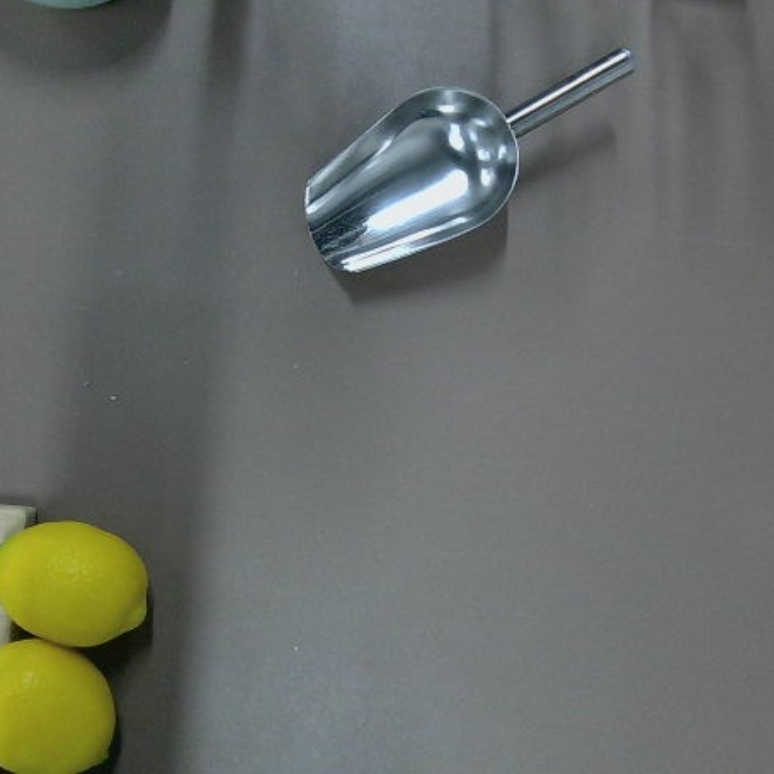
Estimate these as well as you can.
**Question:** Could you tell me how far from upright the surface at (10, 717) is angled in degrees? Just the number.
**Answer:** 88

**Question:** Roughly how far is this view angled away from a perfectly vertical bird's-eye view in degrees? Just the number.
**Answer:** 6

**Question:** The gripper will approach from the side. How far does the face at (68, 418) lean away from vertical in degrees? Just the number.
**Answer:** 90

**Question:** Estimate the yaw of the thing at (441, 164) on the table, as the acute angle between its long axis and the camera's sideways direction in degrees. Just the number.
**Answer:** 26

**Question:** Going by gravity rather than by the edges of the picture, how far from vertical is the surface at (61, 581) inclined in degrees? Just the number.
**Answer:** 83

